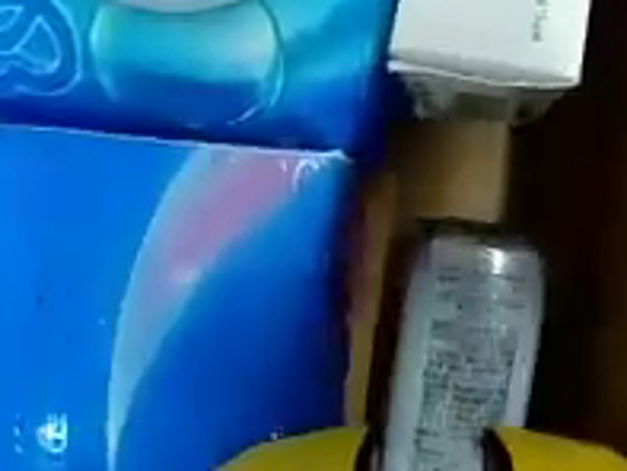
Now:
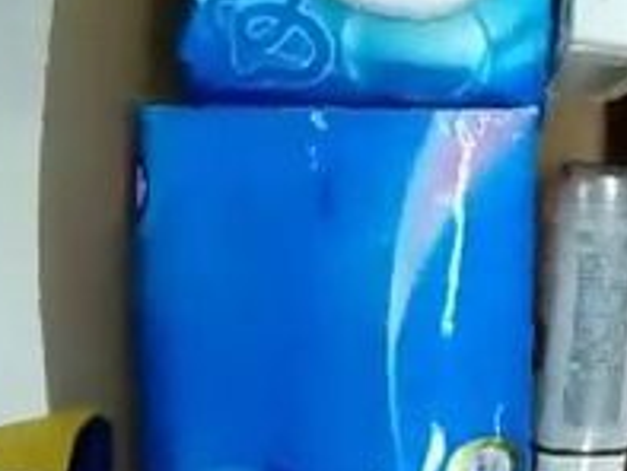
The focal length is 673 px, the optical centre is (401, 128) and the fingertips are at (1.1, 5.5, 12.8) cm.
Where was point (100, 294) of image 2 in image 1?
out of view
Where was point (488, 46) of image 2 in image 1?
[280, 53]
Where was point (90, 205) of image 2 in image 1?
out of view
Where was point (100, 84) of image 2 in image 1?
out of view
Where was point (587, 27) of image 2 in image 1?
[415, 31]
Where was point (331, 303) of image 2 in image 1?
[53, 387]
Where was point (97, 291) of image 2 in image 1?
out of view
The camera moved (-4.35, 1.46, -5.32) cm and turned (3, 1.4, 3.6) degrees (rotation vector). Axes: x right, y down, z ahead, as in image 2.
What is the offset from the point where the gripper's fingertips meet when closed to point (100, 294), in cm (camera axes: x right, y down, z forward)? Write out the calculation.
In image 1: out of view, so can't triangulate
Depth ≈ 13.9 cm
Right of the camera ≈ -6.9 cm
Down from the camera ≈ 3.8 cm
From the fingertips = (right, down, depth) - fingertips = (-6.9, 3.8, 13.9) - (1.1, 5.5, 12.8) = (-8.0, -1.7, 1.1) cm
Would the fingertips close on that exact spot? no
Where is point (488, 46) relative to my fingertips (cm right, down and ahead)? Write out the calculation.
In image 1: (280, 53)
Lens distortion: small
Without the rotation = (280, 53) rotated by (-3, -1.4, -3.6) degrees = (260, 96)
Disparity in x = 260 - 488 = -228 px
Pixels from centre = 260 - 401 = -141 px
Depth = (focal length × move right - pixels from centre × move ahead) / disparity = (673 × (-4.35) - (-141) × (-5.32)) / (-228) = (-2927.55 - 750.12) / (-228) = -3677.67 / (-228) = 16.1 cm
Right of the camera = (x - centre x) × depth / focal length = (488 - 401) × 16.1 / 673 = 2.1 cm
Down from the camera = (y - centre y) × depth / focal length = (46 - 128) × 16.1 / 673 = -2.0 cm
From the fingertips = (right, down, depth) - fingertips = (2.1, -2.0, 16.1) - (1.1, 5.5, 12.8) = (1.0, -7.5, 3.3) cm
Would the fingertips close on that exact spot? no
